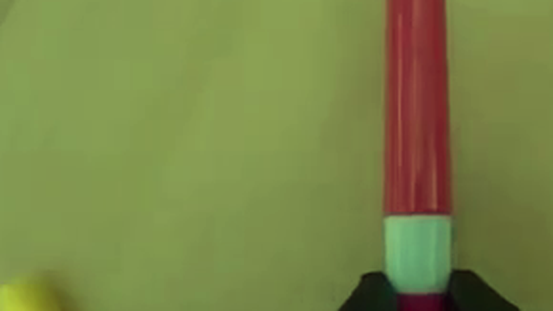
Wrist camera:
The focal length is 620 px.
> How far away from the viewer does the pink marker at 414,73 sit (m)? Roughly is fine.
0.10 metres
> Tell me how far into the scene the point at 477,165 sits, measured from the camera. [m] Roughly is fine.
0.11 metres
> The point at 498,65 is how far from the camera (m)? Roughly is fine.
0.11 metres
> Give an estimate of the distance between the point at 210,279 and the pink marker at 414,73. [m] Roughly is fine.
0.06 metres
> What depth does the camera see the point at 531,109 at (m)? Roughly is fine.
0.11 metres
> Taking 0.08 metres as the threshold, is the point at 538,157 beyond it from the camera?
yes
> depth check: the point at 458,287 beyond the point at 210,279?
no
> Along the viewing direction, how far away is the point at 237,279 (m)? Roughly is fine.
0.12 metres
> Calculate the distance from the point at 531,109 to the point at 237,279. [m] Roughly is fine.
0.06 metres
